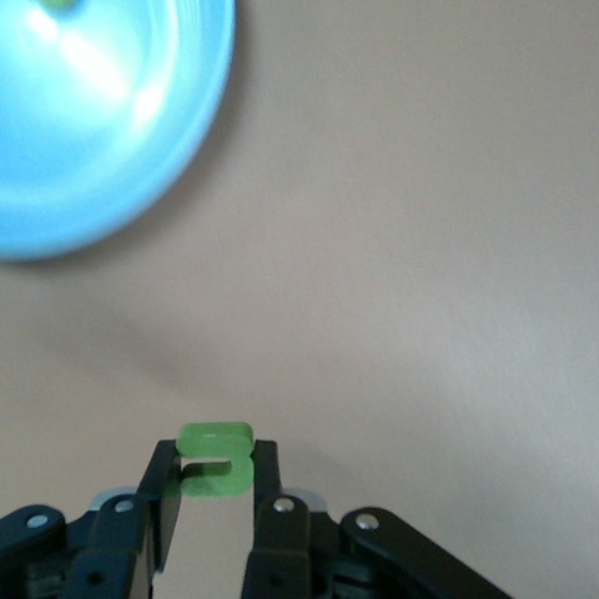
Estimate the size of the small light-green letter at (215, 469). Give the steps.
Real size ≈ 2.3 cm
Endpoints: (215, 423), (215, 497)
Size in the image = 497 - 423 = 74 px
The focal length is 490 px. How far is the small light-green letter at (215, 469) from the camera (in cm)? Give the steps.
Distance from the camera = focal length * real size / size in the image = 490 * 2.3 / 74 = 15.2 cm
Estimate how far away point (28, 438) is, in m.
0.245
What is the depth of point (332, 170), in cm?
22.4
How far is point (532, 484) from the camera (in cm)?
23.4
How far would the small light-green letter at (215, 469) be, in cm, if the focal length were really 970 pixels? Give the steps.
Distance from the camera = focal length * real size / size in the image = 970 * 2.3 / 74 = 30.1 cm
